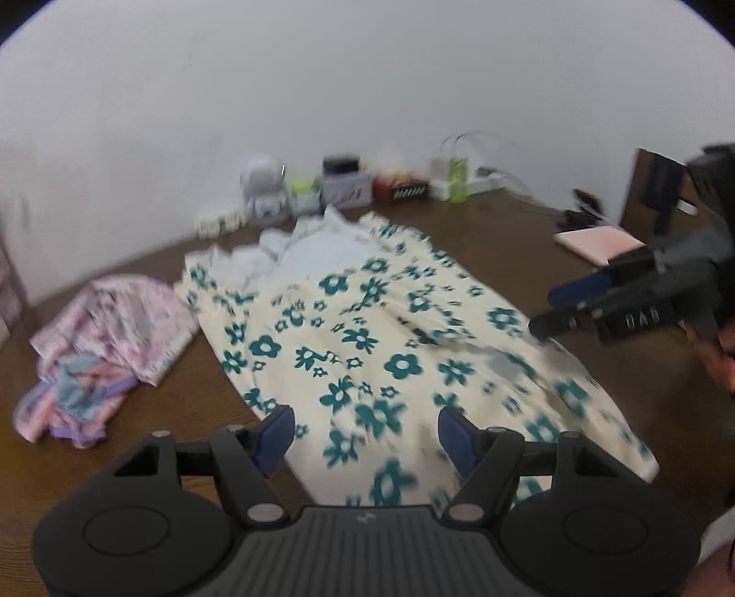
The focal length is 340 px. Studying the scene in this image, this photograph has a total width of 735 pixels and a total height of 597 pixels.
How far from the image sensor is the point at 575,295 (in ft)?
0.793

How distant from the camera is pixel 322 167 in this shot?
0.644 meters

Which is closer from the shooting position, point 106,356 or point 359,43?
point 106,356

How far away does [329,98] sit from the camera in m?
0.568

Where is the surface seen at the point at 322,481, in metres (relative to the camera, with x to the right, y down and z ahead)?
(-0.031, 0.095, 0.201)

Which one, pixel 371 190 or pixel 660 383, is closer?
pixel 660 383

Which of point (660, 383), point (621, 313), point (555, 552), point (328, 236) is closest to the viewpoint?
point (555, 552)

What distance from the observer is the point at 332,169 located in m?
0.612

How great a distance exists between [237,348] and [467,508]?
0.939 ft

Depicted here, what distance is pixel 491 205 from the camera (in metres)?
0.629

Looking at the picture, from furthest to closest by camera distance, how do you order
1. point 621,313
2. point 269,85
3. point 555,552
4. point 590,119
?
point 590,119 > point 269,85 > point 621,313 > point 555,552

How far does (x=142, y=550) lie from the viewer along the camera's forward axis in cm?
4.1

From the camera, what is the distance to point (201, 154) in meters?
0.535

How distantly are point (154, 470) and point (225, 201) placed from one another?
65.3cm

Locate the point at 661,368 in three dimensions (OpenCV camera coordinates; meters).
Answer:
(0.304, 0.039, 0.261)

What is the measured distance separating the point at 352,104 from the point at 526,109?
50.6 centimetres

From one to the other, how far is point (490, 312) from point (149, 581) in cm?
34.2

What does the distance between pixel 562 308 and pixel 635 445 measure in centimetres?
11.9

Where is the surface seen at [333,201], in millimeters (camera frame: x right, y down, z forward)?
(-74, -251, 628)

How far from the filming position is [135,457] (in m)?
0.073

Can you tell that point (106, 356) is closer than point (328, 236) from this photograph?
Yes

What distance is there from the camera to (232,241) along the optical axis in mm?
558

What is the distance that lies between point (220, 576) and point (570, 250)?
0.568 meters
